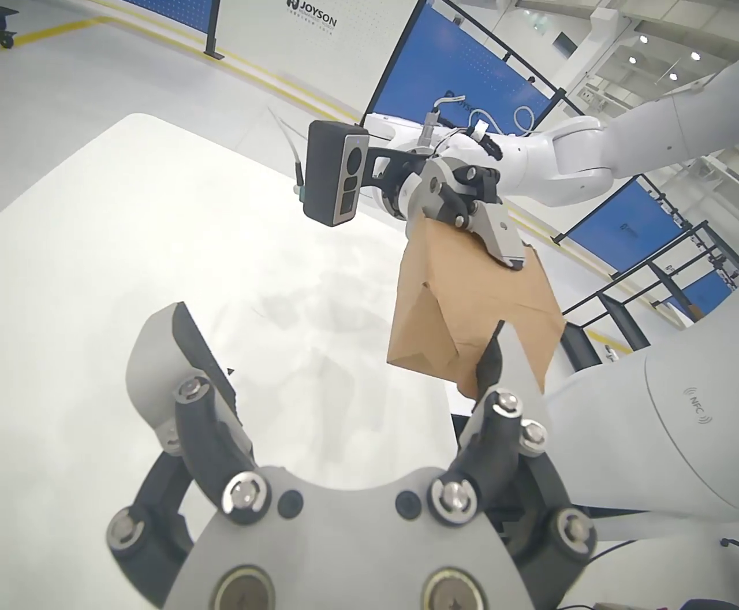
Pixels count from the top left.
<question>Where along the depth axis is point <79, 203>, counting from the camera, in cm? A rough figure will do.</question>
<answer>31 centimetres</answer>
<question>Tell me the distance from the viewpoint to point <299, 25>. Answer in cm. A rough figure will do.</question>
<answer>205 centimetres</answer>
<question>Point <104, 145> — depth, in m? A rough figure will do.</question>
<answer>0.38 metres</answer>
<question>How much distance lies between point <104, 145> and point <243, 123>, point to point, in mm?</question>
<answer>1753 millimetres</answer>
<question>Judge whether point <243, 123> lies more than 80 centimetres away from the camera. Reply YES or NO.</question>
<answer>YES</answer>
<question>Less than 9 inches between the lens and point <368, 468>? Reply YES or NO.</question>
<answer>NO</answer>
